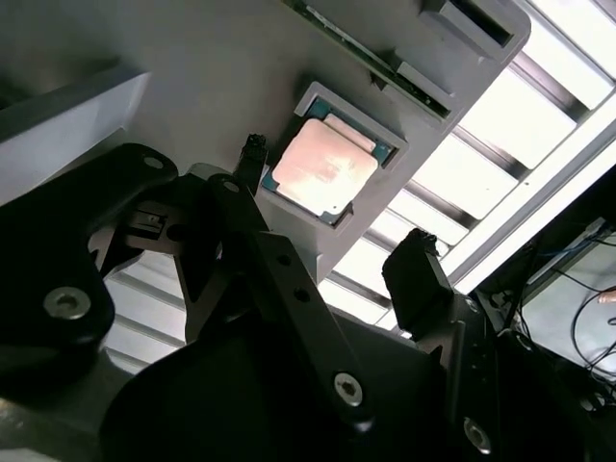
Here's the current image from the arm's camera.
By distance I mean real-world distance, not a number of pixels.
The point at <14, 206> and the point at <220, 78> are 5 in apart.
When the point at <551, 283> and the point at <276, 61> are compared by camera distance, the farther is the point at <551, 283>.
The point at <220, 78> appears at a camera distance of 7 in.
